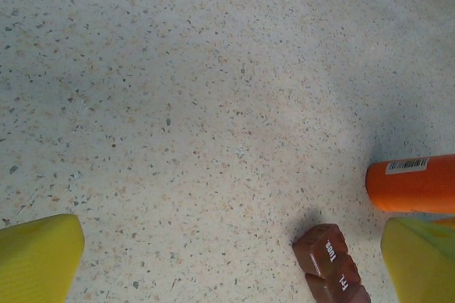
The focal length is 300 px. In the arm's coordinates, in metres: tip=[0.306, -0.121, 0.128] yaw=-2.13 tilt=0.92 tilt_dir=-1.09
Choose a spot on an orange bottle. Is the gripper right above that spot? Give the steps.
Orange bottle: pixel (432, 184)
Going straight down, the gripper lands at: (125, 220)
Error right in the picture ≈ 0.244 m
Error up in the picture ≈ 0.029 m
Picture right, in the arm's axes = (cos(yaw), sin(yaw)) = (cos(-2.13), sin(-2.13)) = (-0.531, -0.848)
Picture up, in the arm's axes = (-sin(yaw), cos(yaw)) = (0.848, -0.531)
Move = error right * picture right + error up * picture up = 0.244 * (-0.531, -0.848) + 0.029 * (0.848, -0.531) = (-0.105, -0.222) m
Goal = tip + move = (0.306, -0.121) + (-0.105, -0.222) = (0.201, -0.343) m
Distance to move = sqrt((-0.105)^2 + (-0.222)^2) = 0.246 m
Lined up (within 0.02 m)? 0.246 >= 0.02, so no
